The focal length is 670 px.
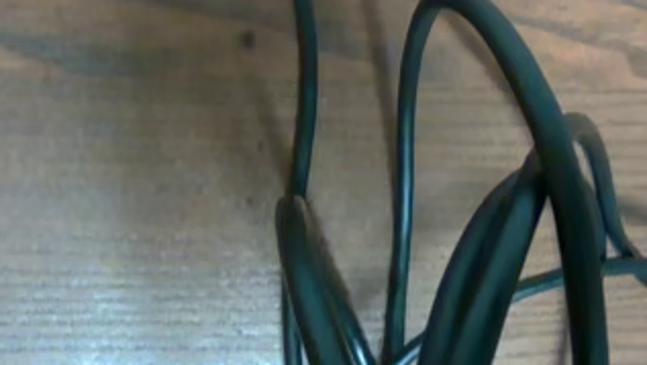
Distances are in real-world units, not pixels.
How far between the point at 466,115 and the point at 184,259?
3.58 inches

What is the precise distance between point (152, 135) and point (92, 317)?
0.051 meters

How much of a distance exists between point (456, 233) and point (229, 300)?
2.70 inches

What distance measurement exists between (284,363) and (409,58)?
9.4cm

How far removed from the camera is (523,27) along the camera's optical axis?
19.8cm

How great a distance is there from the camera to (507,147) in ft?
0.647

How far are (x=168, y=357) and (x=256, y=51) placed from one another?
0.087 m

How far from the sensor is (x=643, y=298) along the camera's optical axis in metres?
0.205

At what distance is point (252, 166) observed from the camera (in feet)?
0.613

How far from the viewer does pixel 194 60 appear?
0.185 meters

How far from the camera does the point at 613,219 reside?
0.200 m

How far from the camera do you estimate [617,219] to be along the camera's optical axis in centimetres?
20.0

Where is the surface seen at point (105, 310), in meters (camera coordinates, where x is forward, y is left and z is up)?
(0.182, 0.058, -0.034)

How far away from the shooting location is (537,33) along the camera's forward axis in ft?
0.652

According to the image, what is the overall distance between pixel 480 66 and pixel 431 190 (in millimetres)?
40

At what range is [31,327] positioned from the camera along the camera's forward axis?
179mm

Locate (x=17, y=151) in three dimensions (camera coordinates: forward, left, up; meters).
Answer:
(0.178, 0.078, 0.008)

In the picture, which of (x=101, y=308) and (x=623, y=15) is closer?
(x=101, y=308)

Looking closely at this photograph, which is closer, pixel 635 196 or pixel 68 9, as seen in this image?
pixel 68 9

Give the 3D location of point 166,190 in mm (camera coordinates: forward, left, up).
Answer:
(184, 42, -2)
